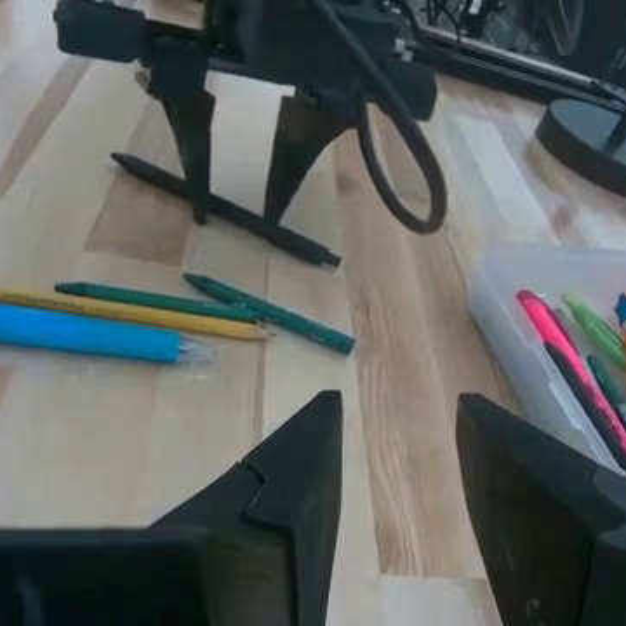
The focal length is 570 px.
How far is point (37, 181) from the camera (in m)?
0.297
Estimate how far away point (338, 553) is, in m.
0.202
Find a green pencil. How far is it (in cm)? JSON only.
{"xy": [86, 289], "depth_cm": 24.6}
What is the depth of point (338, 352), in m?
0.274
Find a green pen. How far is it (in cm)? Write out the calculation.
Pixel: (232, 296)
Endpoints: (183, 276), (351, 347)
Size in pixels = sqrt((351 - 183)^2 + (347 - 276)^2) = 182 px
True size: about 8.8 cm
Distance = focal length * true size / size in pixels = 570 * 8.8 / 182 = 27.6 cm
